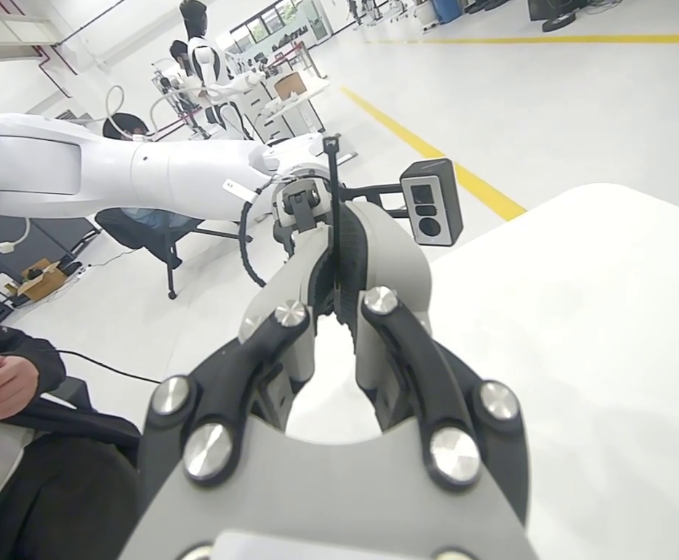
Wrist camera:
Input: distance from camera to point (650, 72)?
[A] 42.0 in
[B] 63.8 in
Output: B
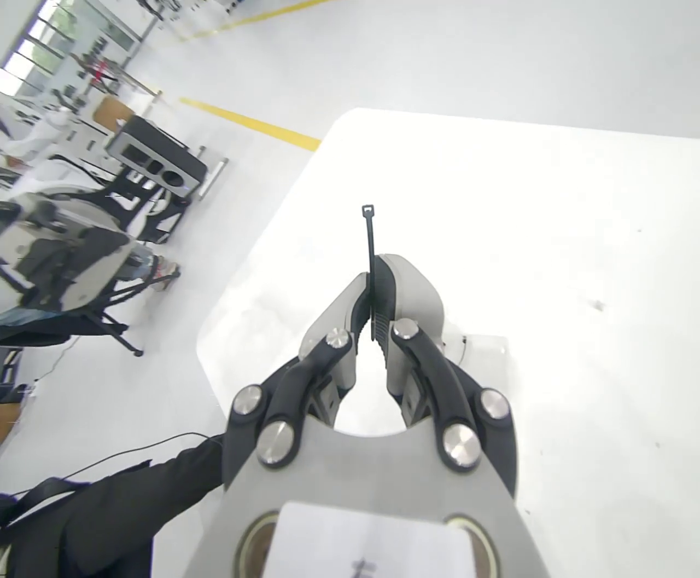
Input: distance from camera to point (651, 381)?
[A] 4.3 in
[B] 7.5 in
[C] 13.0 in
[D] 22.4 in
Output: B
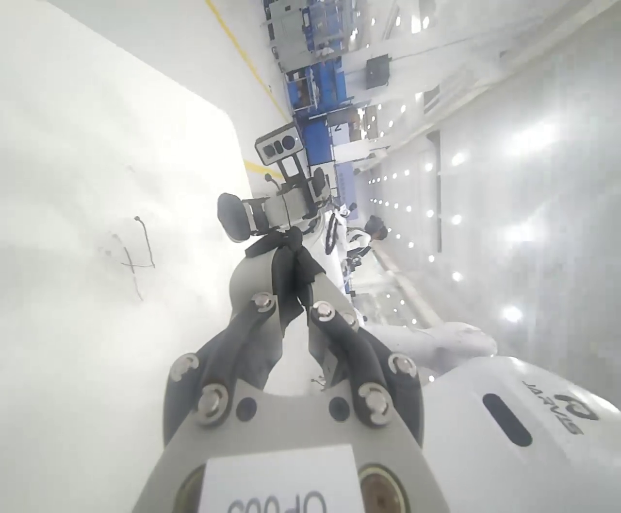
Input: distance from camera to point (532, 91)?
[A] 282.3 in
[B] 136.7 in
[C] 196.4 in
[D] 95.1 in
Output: B
